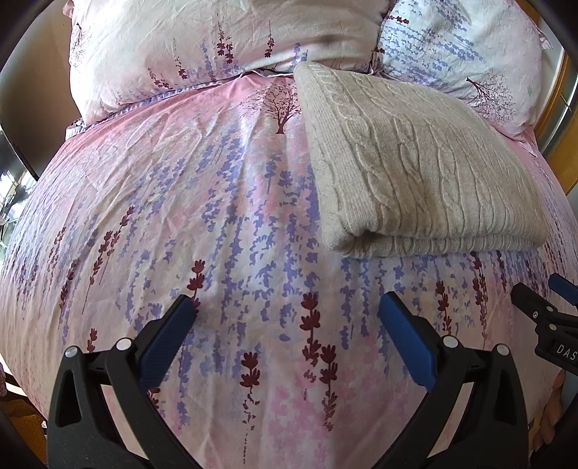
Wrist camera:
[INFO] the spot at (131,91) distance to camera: 20 centimeters.
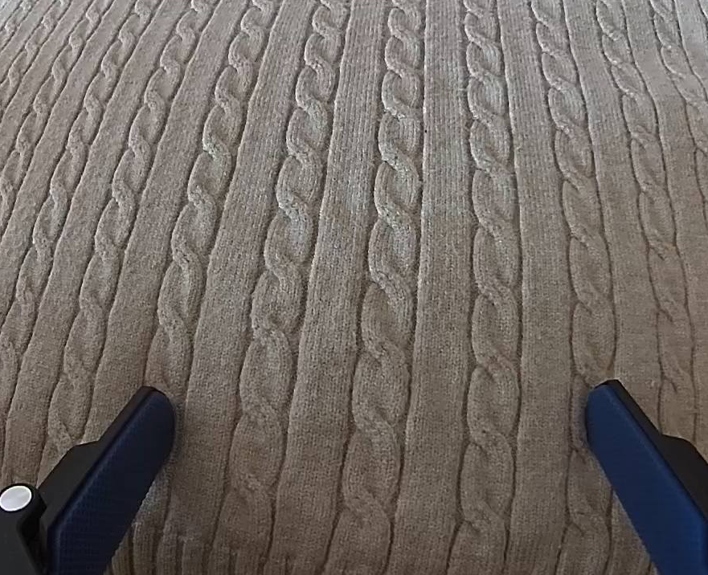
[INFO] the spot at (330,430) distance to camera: 11 centimeters.
